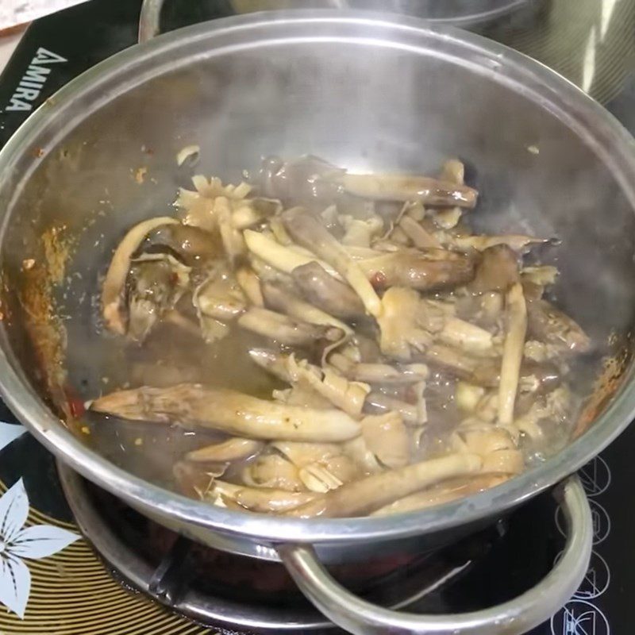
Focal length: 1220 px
### Which one's nearer, the surface at column 536, row 41 or the surface at column 48, row 473? Reply in plain English.
That would be the surface at column 48, row 473.

### Could you estimate how far the sliced mushroom at pixel column 228, row 414 is from the camera in cm? Reply in plain English.
About 50.3 cm from the camera.

### What is the distance between the sliced mushroom at pixel column 228, row 414 and the surface at column 48, row 473, measured point to point in cm? Reply in plain English.
Approximately 8.4 cm.

### What depth would a depth sensor at the camera report for the surface at column 549, row 253 in cm? Reply in plain English.
The camera is 58.4 cm from the surface at column 549, row 253.

### Depth to the surface at column 633, row 215, please. In cm, please. Reply in plain English.
Approximately 51.5 cm.

### How far is the surface at column 633, row 215 away from the surface at column 549, row 253 in cm? Reply in plain English.
roughly 7.4 cm

